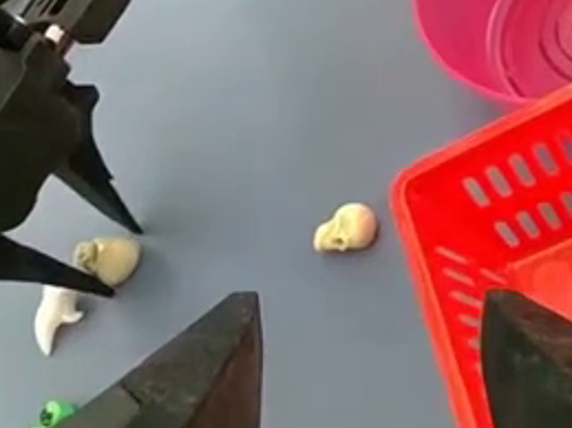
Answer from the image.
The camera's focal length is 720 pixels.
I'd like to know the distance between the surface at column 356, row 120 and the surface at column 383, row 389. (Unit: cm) 11.2 centimetres
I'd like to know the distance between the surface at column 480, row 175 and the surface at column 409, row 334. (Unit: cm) 7.0 centimetres
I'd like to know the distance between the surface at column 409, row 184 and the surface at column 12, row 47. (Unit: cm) 13.7 centimetres
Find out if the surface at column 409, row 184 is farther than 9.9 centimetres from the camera Yes
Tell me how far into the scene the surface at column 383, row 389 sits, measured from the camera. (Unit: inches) 9.5 inches
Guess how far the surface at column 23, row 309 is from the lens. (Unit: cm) 36.7 centimetres
